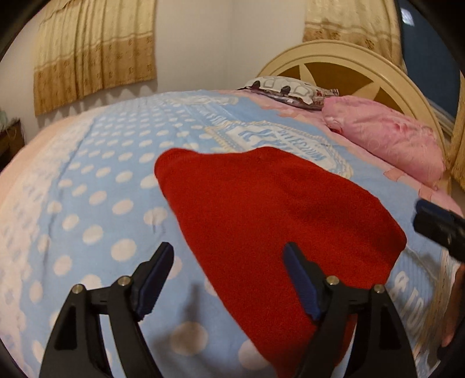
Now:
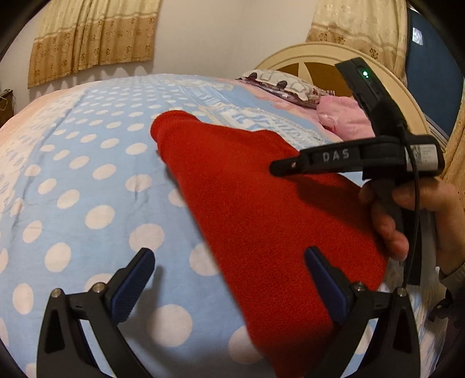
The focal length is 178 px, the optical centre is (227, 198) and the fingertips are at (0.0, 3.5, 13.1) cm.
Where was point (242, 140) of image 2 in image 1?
[240, 166]
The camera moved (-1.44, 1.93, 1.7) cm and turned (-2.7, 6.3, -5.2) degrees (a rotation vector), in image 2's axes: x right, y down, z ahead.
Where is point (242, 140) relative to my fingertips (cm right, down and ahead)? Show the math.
Same point in image 1: (240, 166)
Lens distortion: too large to triangulate
Depth by eye ≈ 20.1 cm
Right of the camera ≈ 1.8 cm
Down from the camera ≈ -6.9 cm
From the fingertips = (right, down, depth) - fingertips = (1.8, -6.9, 20.1) - (0.0, 3.5, 13.1) = (1.8, -10.4, 7.0) cm
Between the fingers? no
